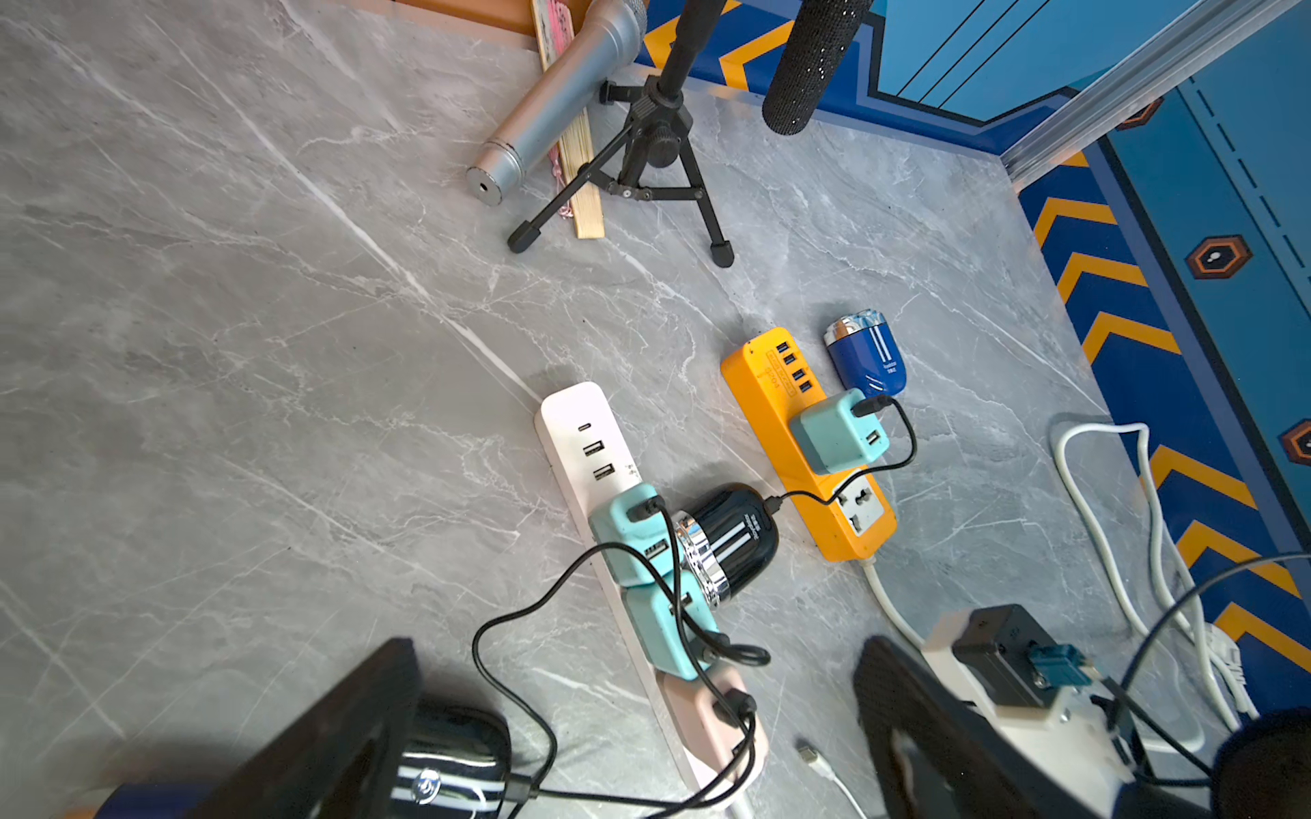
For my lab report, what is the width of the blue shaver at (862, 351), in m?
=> 0.05 m.
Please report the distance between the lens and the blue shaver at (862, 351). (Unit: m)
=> 0.37 m.
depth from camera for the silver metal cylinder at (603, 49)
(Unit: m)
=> 0.35 m.
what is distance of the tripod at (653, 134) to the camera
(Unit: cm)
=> 28 cm.
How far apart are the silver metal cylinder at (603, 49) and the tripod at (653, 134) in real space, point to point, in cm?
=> 13 cm.
